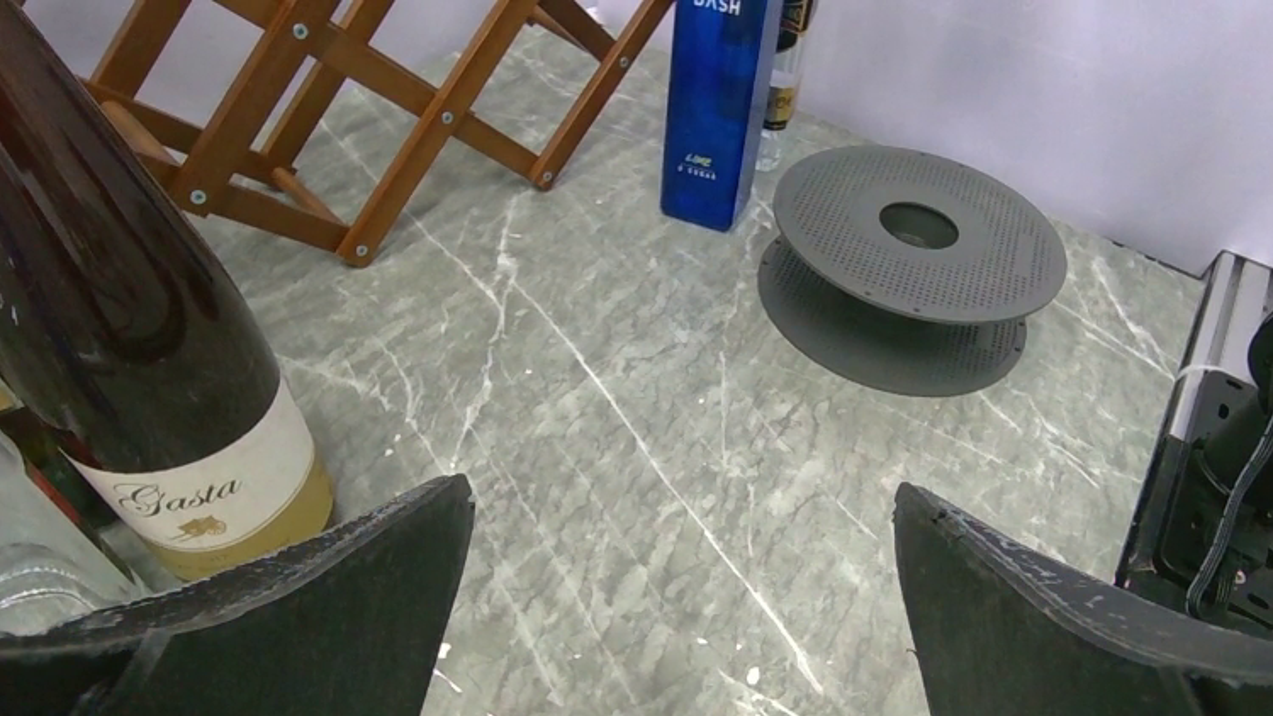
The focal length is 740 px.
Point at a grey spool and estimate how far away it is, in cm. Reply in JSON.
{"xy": [915, 262], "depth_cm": 46.1}
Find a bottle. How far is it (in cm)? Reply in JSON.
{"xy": [134, 360], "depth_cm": 23.2}
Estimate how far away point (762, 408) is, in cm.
45.3
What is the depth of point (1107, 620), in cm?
8.0
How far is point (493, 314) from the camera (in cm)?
47.9
